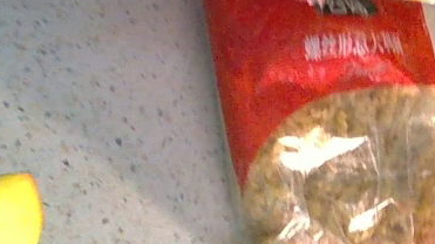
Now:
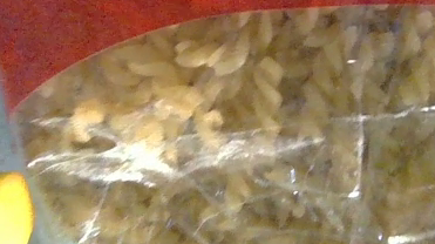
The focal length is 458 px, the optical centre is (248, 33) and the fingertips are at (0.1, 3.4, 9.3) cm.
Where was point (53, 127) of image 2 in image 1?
[278, 145]
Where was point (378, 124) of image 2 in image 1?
[379, 130]
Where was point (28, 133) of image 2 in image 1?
[269, 149]
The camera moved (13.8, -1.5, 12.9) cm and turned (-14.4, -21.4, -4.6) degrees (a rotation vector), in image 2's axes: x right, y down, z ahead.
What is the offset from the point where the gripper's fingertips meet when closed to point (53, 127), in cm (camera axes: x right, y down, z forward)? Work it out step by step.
In image 1: (278, 145)
Lens distortion: small
With the camera's turn undone = (278, 145) rotated by (14.4, 21.4, 4.6) degrees = (454, 41)
Parallax in x = 454 - 53 = 401 px
Pixels from centre = 454 - 248 = 206 px
Depth = (focal length * move right - pixels from centre * move ahead) / parallax = (458 * 13.8 - 206 * 12.9) / 401 = (6320.4 - 2657.4) / 401 = 3663 / 401 = 9.1 cm
Right of the camera = (x - centre x) * depth / focal length = (53 - 248) * 9.1 / 458 = -3.9 cm
Down from the camera = (y - centre y) * depth / focal length = (127 - 33) * 9.1 / 458 = 1.9 cm
Offset = (right, down, depth) - fingertips = (-3.9, 1.9, 9.1) - (0.1, 3.4, 9.3) = (-4.0, -1.5, -0.2) cm
Would closing now pinch that exact spot? maybe
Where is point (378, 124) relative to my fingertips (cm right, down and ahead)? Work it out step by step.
In image 1: (379, 130)
Lens distortion: small
With the camera's turn undone = (379, 130) rotated by (14.4, 21.4, 4.6) degrees = (585, 39)
Parallax in x = 585 - 378 = 207 px
Pixels from centre = 585 - 248 = 337 px
Depth = (focal length * move right - pixels from centre * move ahead) / parallax = (458 * 13.8 - 337 * 12.9) / 207 = (6320.4 - 4347.3) / 207 = 1973.1 / 207 = 9.5 cm
Right of the camera = (x - centre x) * depth / focal length = (378 - 248) * 9.5 / 458 = 2.7 cm
Down from the camera = (y - centre y) * depth / focal length = (124 - 33) * 9.5 / 458 = 1.9 cm
Offset = (right, down, depth) - fingertips = (2.7, 1.9, 9.5) - (0.1, 3.4, 9.3) = (2.6, -1.5, 0.2) cm
Would closing now pinch that exact spot? maybe
